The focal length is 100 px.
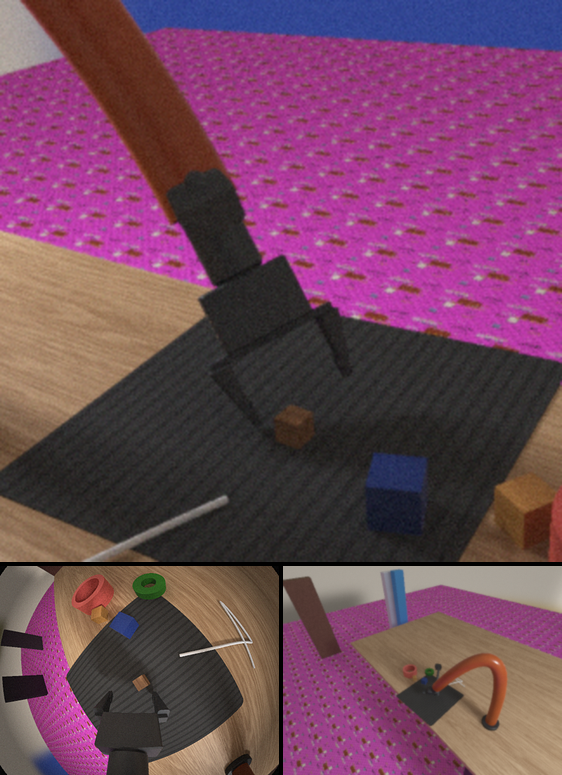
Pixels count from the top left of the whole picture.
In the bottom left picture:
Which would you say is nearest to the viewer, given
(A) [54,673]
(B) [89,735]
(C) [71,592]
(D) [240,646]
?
(D) [240,646]

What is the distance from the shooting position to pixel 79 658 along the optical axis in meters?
0.230

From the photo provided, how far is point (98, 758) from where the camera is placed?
1194 millimetres

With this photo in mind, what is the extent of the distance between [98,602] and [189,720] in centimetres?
30.6

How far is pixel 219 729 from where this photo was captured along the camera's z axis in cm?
14.5

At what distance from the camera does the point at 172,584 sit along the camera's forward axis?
0.549 feet

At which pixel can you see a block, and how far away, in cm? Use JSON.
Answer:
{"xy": [124, 625], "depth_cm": 16.0}

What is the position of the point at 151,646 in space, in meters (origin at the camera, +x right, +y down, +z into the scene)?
(0.021, -0.043, 0.182)

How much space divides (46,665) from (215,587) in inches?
97.49

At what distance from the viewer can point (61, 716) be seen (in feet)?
4.574

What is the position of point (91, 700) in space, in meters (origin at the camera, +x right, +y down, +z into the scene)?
(-0.111, 0.071, 0.221)

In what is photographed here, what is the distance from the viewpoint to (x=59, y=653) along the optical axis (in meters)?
1.359

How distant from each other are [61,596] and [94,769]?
99.24 inches

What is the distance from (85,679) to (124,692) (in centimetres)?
10.5

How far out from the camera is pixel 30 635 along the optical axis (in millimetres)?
1311

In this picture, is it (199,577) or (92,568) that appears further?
(92,568)

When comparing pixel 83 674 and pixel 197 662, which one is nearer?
pixel 197 662

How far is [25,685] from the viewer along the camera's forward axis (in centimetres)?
109.2

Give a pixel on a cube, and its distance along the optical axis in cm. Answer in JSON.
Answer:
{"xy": [141, 682], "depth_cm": 16.7}
